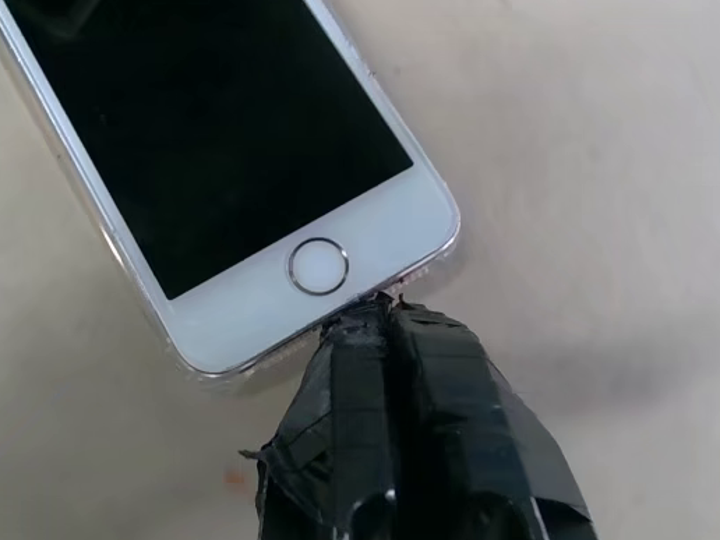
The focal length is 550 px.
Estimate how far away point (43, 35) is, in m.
0.111
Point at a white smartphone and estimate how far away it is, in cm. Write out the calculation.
Pixel: (251, 173)
Endpoints: (74, 173), (335, 21)
Apparent size = √((335 − 74)² + (173 − 21)²) = 302 px
True size ≈ 6.3 cm
Distance from the camera = focal length × true size / apparent size = 550 × 6.3 / 302 = 11.5 cm
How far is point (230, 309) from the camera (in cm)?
10.2
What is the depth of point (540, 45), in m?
0.126
